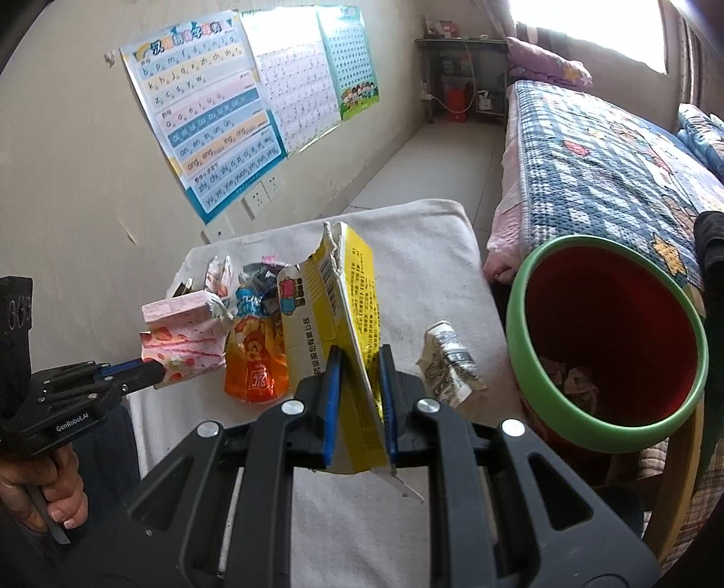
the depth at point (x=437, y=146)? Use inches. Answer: Roughly 63.0 inches
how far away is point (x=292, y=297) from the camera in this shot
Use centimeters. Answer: Roughly 15.0 centimeters
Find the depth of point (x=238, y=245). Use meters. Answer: Roughly 0.487 meters
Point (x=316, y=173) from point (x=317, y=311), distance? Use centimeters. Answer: Roughly 104.3 centimeters
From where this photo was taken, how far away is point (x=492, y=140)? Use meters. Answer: Roughly 1.576 meters
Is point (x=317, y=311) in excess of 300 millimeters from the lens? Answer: Nope
